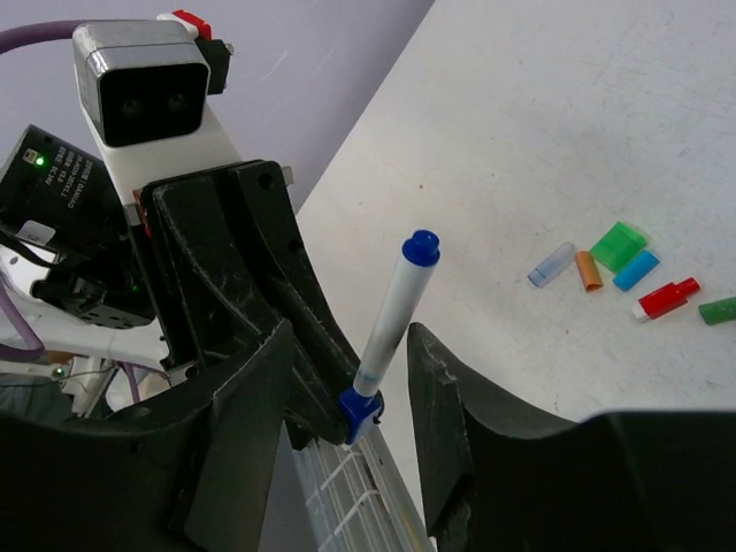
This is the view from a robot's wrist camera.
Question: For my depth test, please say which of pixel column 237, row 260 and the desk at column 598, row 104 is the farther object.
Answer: the desk at column 598, row 104

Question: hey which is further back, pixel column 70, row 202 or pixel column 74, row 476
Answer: pixel column 70, row 202

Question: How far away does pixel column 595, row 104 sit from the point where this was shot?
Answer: 39.2 cm

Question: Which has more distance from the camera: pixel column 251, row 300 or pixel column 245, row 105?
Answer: pixel column 245, row 105

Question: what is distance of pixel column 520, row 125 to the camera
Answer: 45.3 cm

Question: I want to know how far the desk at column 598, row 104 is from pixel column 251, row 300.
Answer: 36.3 cm

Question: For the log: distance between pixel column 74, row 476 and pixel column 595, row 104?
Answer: 45.1 cm

